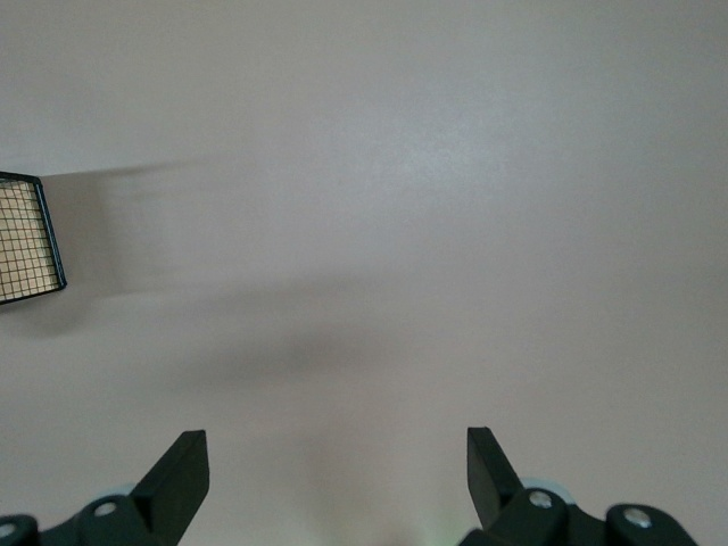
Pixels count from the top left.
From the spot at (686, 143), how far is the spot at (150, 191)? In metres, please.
0.732 metres.

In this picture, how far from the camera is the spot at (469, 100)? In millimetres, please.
583 millimetres.

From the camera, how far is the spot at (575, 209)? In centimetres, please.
60.3 centimetres.

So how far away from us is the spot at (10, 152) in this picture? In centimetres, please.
59.8 centimetres.

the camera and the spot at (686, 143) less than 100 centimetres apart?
Yep.

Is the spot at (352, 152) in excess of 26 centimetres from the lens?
Yep.

